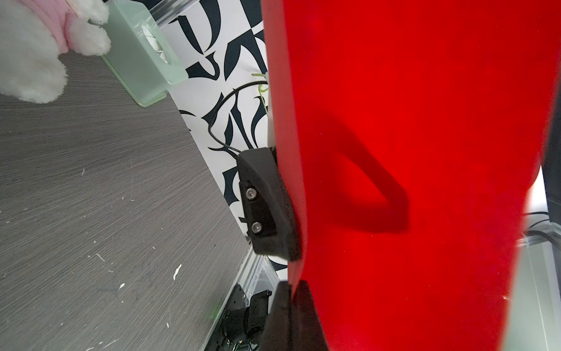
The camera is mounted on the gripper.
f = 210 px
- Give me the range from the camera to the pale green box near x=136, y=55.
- 488 mm.
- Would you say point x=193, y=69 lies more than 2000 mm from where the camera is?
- No.
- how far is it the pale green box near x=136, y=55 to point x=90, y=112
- 158 mm.
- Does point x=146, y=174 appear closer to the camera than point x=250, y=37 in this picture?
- Yes.
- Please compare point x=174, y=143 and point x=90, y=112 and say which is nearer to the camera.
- Point x=90, y=112.
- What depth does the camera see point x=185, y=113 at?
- 747 mm.
